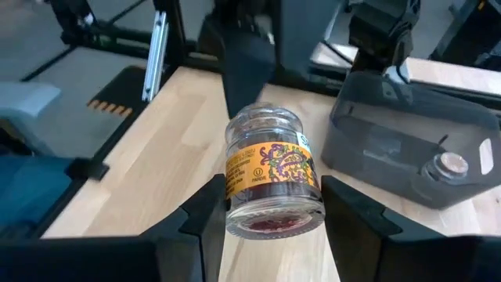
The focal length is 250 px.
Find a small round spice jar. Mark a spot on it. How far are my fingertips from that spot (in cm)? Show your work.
Where the fingertips would meet: at (275, 184), depth ~ 10.9 cm
Small round spice jar: at (274, 196), depth ~ 9.1 cm
Forward = object depth - fingertip depth = 9.1 - 10.9 = -1.8 cm
Right of the fingertips ~ -0.2 cm
Down from the fingertips ~ 0.1 cm
Straight-line distance = sqrt(forward**2 + right**2 + down**2) = sqrt((-1.8)**2 + (-0.2)**2 + 0.1**2) = 1.8 cm
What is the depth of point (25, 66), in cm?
189.4
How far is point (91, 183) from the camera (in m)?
0.347
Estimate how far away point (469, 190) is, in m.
0.284
